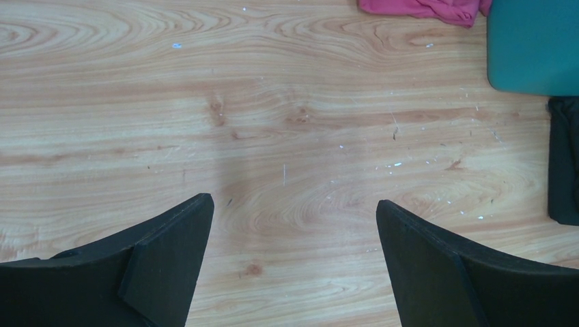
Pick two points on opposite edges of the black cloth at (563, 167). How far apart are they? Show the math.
True span ≈ 15.9 cm
Opposite edges: (563, 97), (563, 223)
Span in the image = 223 − 97 = 126 px
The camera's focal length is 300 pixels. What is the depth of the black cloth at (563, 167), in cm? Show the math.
Distance from the camera = focal length × true span ÷ span in the image = 300 × 15.9 ÷ 126 = 37.9 cm
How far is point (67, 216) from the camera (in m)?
0.279
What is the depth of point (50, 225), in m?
0.276
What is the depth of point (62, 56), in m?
0.285
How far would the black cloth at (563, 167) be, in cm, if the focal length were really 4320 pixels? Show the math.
Distance from the camera = focal length × true span ÷ span in the image = 4320 × 15.9 ÷ 126 = 545.1 cm
